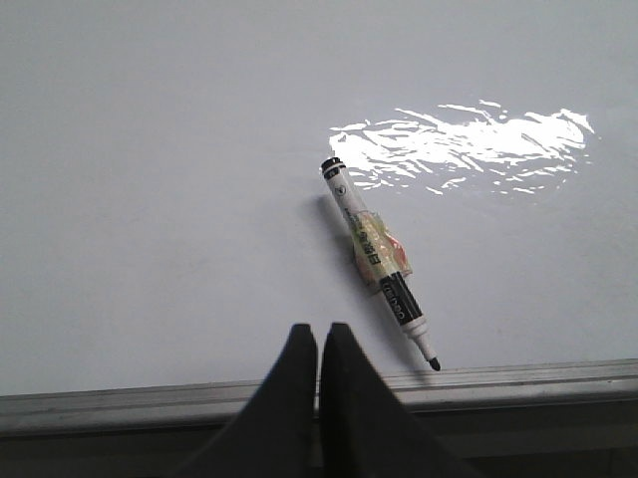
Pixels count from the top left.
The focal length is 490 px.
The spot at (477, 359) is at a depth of 28.8 cm.
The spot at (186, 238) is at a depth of 30.6 cm.
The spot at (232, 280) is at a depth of 29.7 cm.
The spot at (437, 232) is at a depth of 31.5 cm.
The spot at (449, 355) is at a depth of 28.8 cm.
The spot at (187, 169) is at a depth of 32.3 cm.
